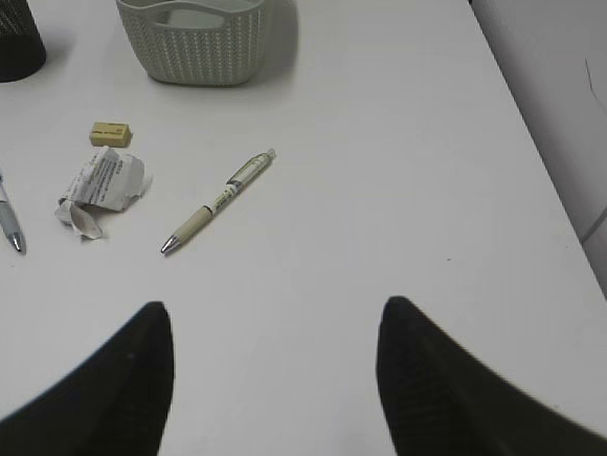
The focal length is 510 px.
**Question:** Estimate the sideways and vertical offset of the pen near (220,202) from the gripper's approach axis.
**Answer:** Aligning the claw with the pen near (220,202) in the tool frame takes 44 mm to the left and 82 mm down.

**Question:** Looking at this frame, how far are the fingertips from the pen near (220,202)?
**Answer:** Distance from the claw tips to the pen near (220,202) is estimated at 318 mm.

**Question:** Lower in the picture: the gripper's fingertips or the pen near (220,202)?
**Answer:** The gripper's fingertips are lower in the picture.

